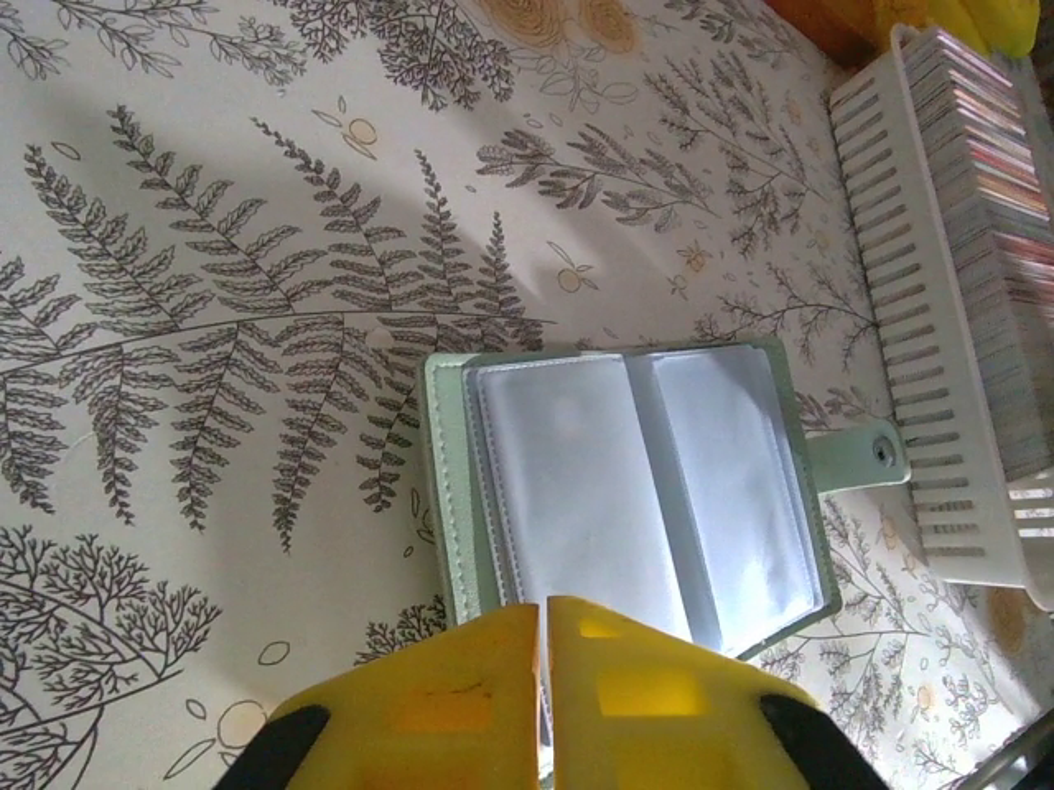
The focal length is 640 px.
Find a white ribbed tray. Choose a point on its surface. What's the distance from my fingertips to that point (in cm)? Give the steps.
Where the fingertips would meet: at (544, 630), depth ≈ 9.4 cm
White ribbed tray: at (985, 534), depth ≈ 26.1 cm
Ahead = object depth − fingertip depth = 26.1 − 9.4 = 16.7 cm
Right of the fingertips ≈ 18.4 cm
Down from the fingertips ≈ 2.2 cm
Straight-line distance = √(ahead² + right² + down²) = √(16.7² + 18.4² + 2.2²) = 24.9 cm
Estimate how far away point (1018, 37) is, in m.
0.42
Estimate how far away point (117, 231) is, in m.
0.13
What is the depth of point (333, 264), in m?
0.16
